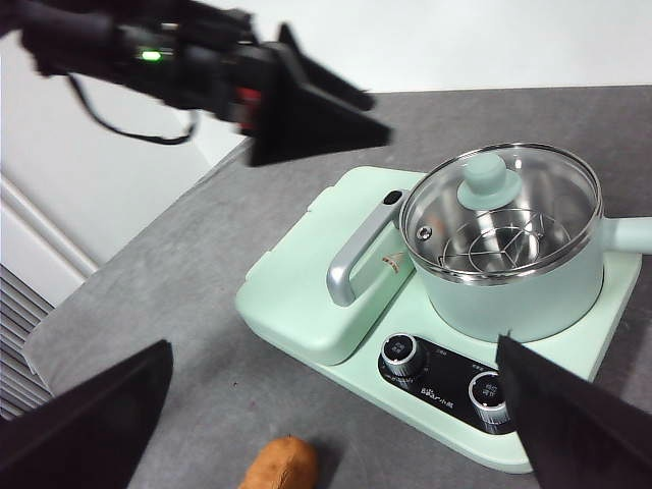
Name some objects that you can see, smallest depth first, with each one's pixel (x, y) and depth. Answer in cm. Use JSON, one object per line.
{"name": "glass pot lid", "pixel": [497, 213], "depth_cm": 37.5}
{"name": "mint green pot", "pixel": [556, 162], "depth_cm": 38.1}
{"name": "mint green electric cooker", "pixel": [397, 287], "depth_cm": 46.8}

